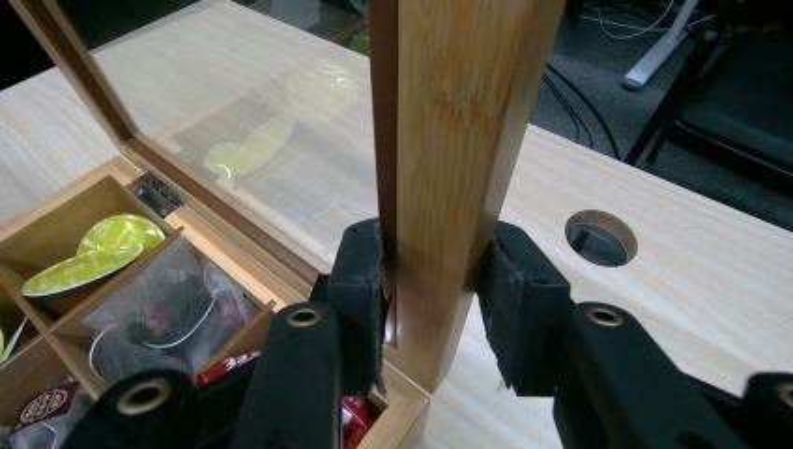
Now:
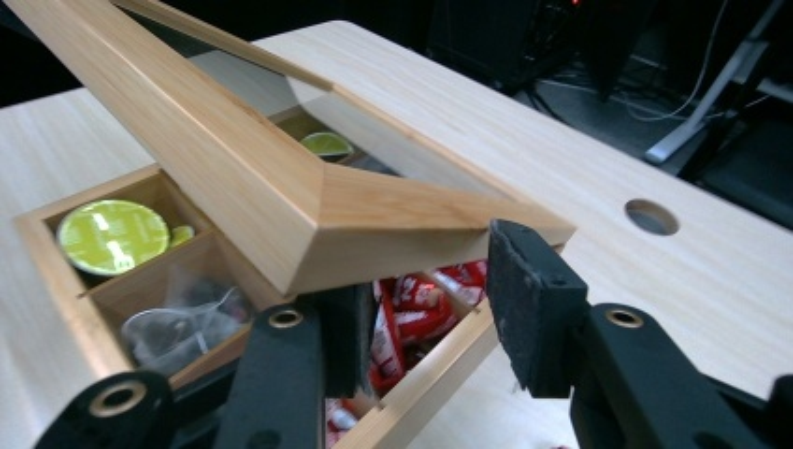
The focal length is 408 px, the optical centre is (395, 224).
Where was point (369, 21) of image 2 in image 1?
out of view
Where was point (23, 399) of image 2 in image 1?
out of view
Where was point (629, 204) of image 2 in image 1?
[574, 219]
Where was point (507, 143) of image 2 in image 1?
hidden
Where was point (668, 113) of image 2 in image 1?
[647, 26]
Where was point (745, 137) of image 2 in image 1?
[730, 56]
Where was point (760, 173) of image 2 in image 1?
[748, 100]
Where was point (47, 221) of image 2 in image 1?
out of view
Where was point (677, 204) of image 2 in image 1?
[637, 210]
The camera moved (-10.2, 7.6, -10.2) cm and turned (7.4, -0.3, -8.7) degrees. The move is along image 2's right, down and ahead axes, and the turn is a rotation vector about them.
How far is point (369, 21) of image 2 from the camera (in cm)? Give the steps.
Match in image 1: out of view, so can't triangulate
Depth ~ 163.3 cm
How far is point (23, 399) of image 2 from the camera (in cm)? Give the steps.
Match in image 1: out of view, so can't triangulate
Depth ~ 23.1 cm
